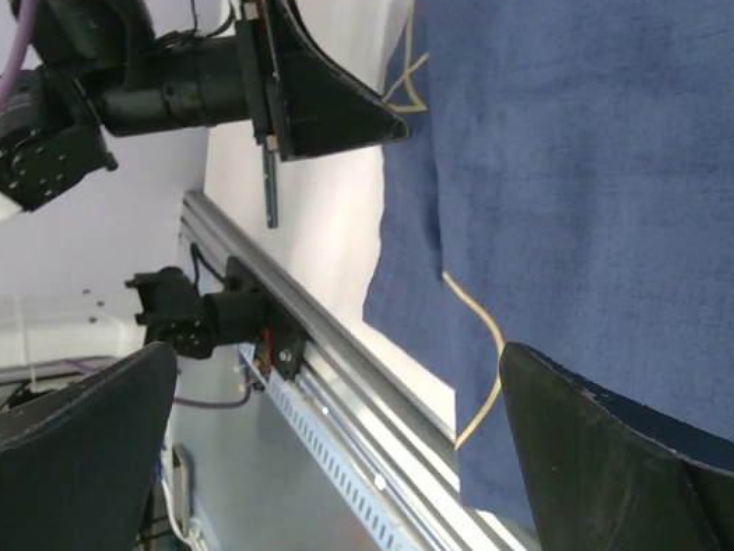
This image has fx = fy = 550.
<question>distance from camera to the spot at column 329, row 2, in cm?</question>
<answer>48.7 cm.</answer>
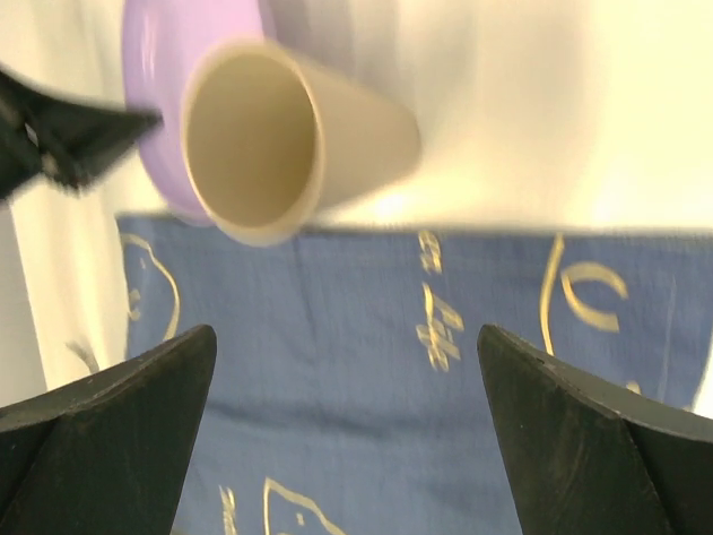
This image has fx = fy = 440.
<question>distance from camera to the spot at column 215, row 112, in cm?</question>
<answer>21.7 cm.</answer>
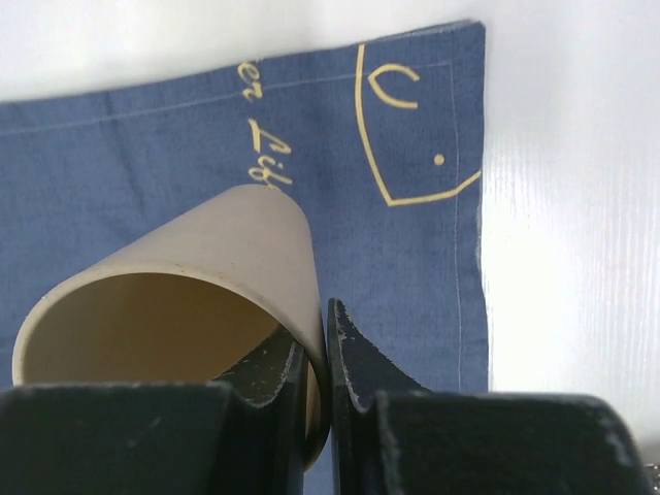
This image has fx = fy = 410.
<question>distance from camera to the spot at column 3, row 208, in cm?</question>
<answer>33.5 cm.</answer>
